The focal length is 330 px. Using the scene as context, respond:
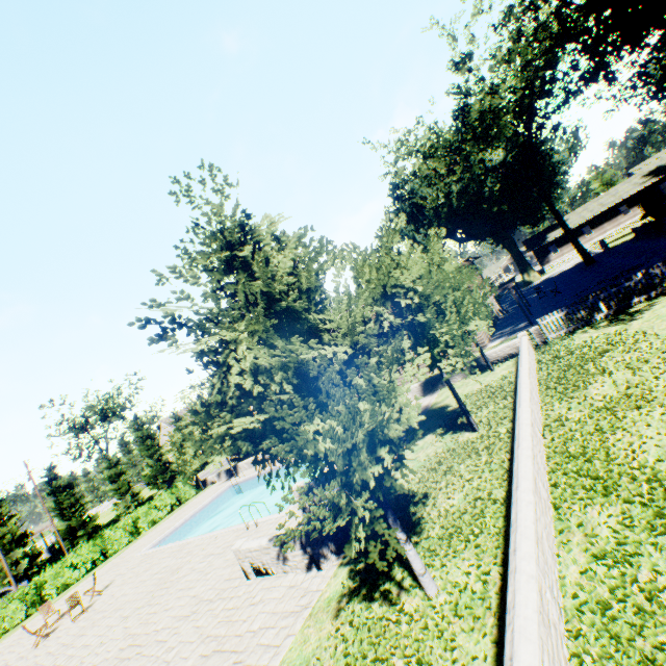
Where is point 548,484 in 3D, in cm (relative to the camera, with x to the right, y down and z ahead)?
(456, 320, 704)

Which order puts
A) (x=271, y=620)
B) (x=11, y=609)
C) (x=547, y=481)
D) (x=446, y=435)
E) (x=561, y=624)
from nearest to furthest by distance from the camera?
1. (x=561, y=624)
2. (x=547, y=481)
3. (x=271, y=620)
4. (x=446, y=435)
5. (x=11, y=609)

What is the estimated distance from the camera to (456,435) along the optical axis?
12109 millimetres

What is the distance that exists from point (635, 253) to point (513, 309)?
1051cm

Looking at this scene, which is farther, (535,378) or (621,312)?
(621,312)

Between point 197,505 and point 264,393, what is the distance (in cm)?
2673

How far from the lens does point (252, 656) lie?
6.99 m

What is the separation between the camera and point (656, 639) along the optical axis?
3.71m

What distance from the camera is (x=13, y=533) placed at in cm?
3444

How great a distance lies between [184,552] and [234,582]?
7943 millimetres

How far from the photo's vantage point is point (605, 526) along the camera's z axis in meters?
5.42

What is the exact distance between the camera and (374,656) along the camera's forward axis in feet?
17.9

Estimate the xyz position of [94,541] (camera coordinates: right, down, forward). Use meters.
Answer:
(-18.37, 16.05, 25.61)

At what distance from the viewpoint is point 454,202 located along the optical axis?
4272cm

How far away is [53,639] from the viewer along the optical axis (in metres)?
14.8

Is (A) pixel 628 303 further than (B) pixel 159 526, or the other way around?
(B) pixel 159 526

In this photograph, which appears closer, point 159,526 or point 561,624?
point 561,624

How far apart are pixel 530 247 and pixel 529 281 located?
9849mm

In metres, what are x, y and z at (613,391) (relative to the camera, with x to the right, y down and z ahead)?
(7.70, 1.62, 9.15)

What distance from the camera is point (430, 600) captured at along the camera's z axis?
19.3 feet

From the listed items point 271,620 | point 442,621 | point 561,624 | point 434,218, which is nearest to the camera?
point 561,624

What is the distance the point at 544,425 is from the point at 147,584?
1773 cm

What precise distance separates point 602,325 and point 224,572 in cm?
1847
